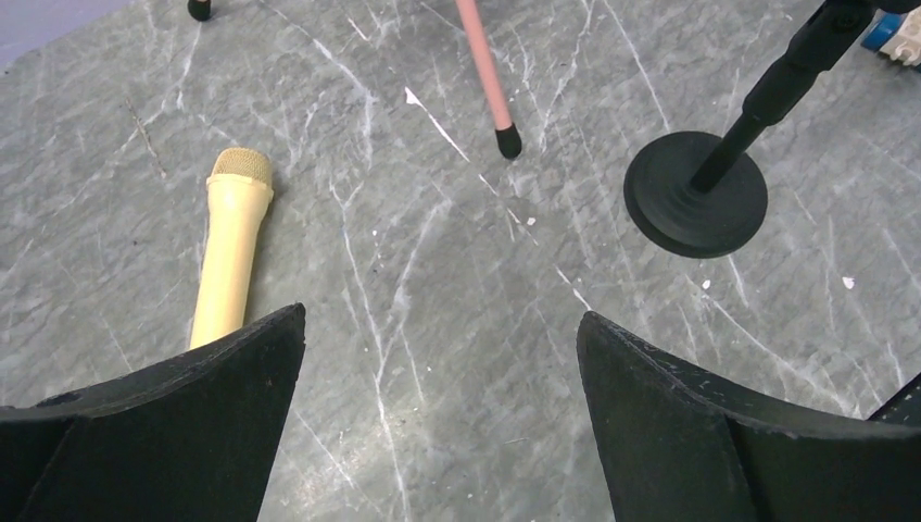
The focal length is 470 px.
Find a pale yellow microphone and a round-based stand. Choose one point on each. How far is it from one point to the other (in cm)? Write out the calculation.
Pale yellow microphone: at (241, 174), depth ≈ 35.6 cm
Round-based stand: at (698, 223), depth ≈ 35.9 cm
Offset in the image plane ≈ 35.2 cm
Depth offset = 35.9 - 35.6 = 0.3 cm
Total distance = sqrt(offset in the image plane^2 + depth offset^2) = sqrt(35.2^2 + 0.3^2) = 35.2 cm
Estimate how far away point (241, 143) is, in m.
0.422
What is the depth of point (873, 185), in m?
0.379
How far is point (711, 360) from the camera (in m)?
0.338
